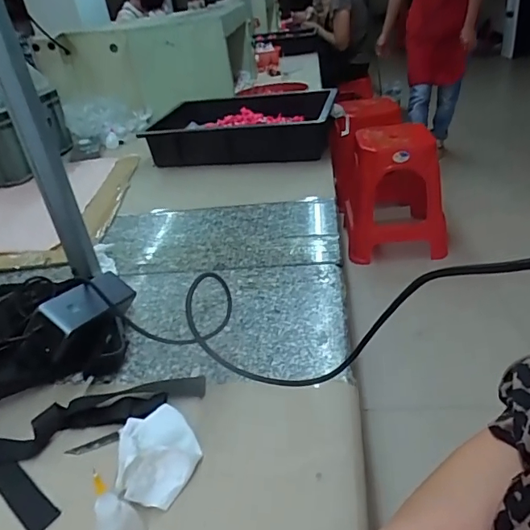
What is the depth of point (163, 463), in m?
0.38
